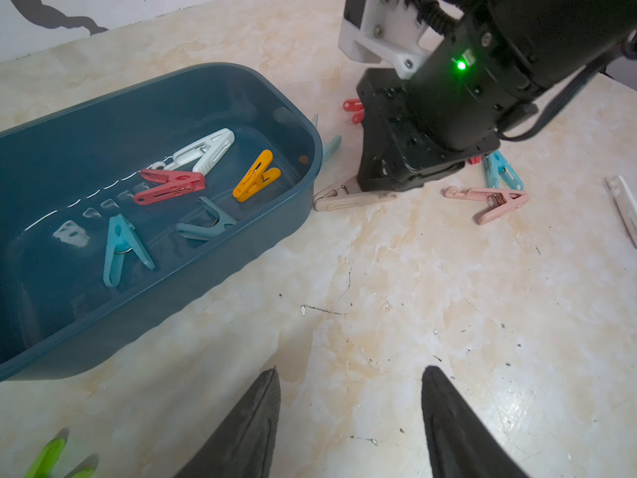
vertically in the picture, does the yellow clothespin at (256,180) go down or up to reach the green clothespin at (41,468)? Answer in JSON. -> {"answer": "down"}
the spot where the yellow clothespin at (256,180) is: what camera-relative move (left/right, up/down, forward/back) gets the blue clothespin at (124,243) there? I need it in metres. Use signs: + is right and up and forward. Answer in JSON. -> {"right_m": 0.09, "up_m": 0.05, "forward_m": 0.03}
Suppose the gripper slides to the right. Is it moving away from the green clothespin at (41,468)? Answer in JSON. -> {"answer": true}
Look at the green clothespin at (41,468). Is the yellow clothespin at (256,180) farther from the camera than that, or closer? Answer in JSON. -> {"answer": "farther"}
